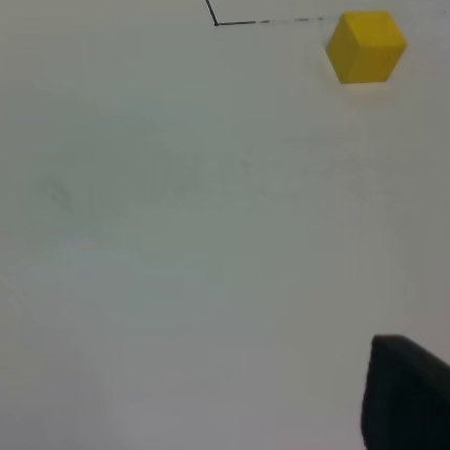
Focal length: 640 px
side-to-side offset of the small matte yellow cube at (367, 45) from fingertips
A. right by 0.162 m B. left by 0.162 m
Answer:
A
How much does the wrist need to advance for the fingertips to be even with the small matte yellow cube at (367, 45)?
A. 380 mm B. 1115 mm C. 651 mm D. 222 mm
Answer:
A
